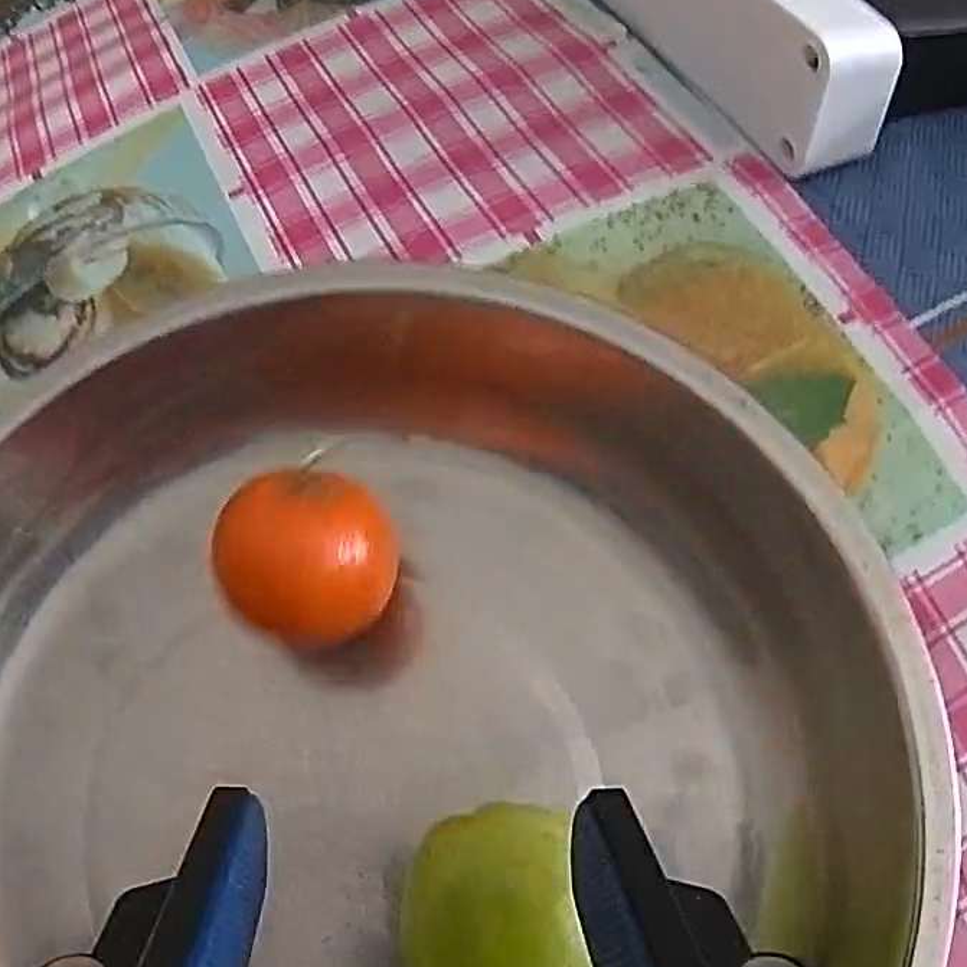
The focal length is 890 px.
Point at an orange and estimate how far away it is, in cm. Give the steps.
Pixel: (306, 554)
Edge pixels: (209, 558), (401, 558)
Size in pixels = 401 - 209 = 192 px
Physical size ≈ 3.8 cm
Depth = focal length · physical size / size in pixels = 890 · 3.8 / 192 = 17.6 cm
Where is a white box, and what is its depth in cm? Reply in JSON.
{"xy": [742, 3], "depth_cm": 18.5}
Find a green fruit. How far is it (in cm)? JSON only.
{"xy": [502, 947], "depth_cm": 13.5}
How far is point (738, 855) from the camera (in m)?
0.155
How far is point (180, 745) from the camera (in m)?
0.185
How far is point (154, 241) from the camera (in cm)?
23.8
